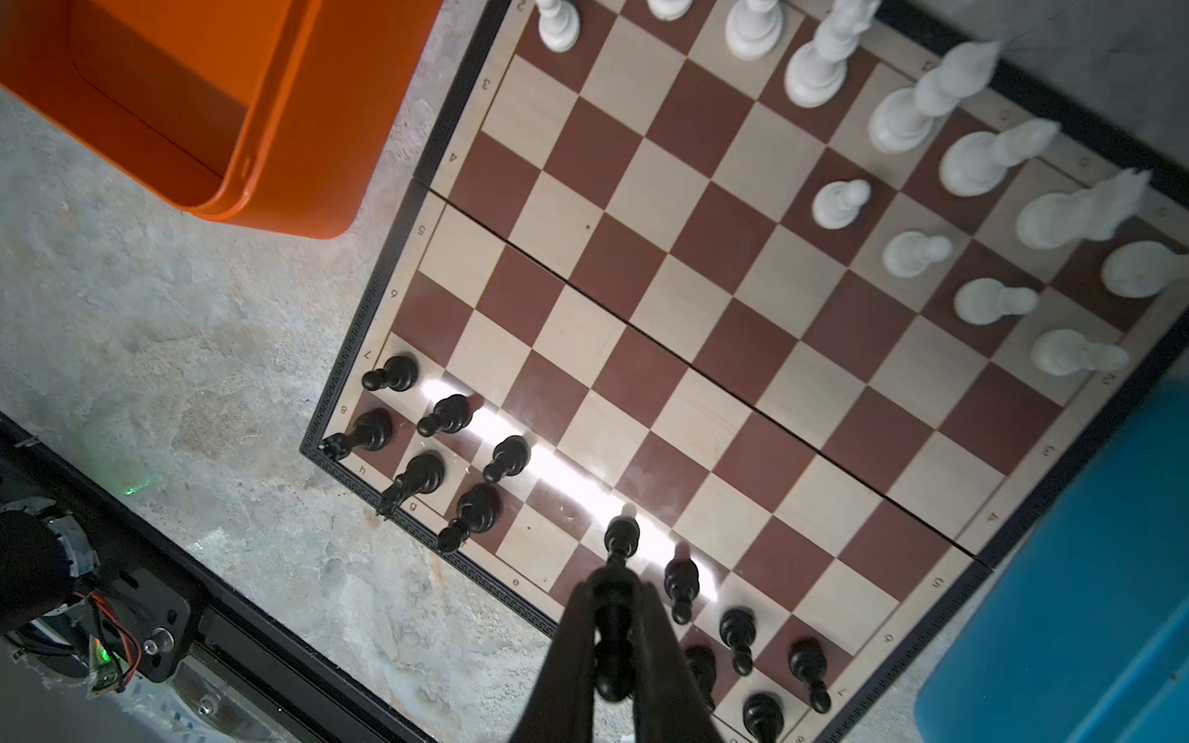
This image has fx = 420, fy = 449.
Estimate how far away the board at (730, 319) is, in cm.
16.7
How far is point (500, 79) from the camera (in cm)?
17.2
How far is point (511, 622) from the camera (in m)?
0.23
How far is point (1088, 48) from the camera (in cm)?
15.3
